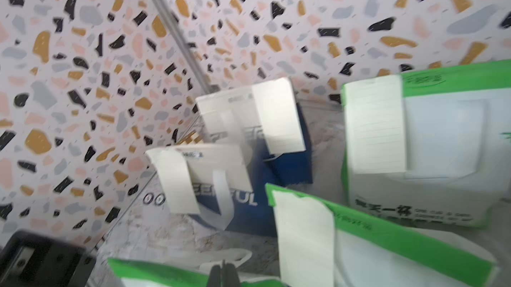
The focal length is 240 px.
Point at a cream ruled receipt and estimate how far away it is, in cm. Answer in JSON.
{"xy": [375, 114], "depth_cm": 35.0}
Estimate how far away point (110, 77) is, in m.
0.758
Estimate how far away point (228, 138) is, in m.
0.527
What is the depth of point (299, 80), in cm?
72.9
